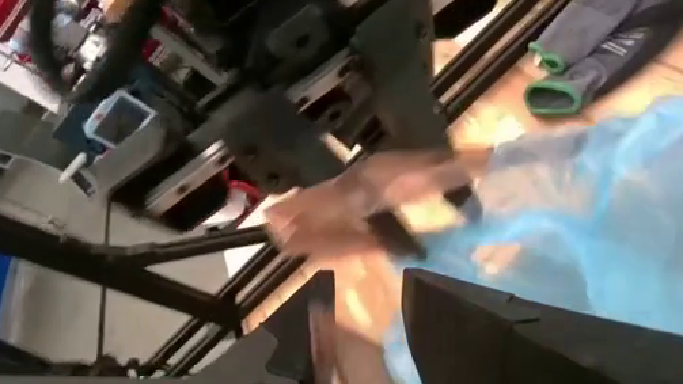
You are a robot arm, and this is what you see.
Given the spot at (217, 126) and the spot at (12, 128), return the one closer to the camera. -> The spot at (217, 126).
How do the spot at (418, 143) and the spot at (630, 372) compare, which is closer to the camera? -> The spot at (630, 372).
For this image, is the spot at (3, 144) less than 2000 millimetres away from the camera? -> No.
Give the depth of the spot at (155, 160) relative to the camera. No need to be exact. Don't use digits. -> One hundred fifty-six millimetres.
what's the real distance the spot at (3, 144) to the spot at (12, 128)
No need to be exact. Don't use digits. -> One hundred fifty millimetres.
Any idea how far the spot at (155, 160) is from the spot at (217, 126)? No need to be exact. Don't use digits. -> Twenty-six millimetres.
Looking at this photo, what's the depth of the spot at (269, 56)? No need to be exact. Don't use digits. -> One hundred sixty-four millimetres.
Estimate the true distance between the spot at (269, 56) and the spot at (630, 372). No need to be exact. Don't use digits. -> One hundred forty-nine millimetres.
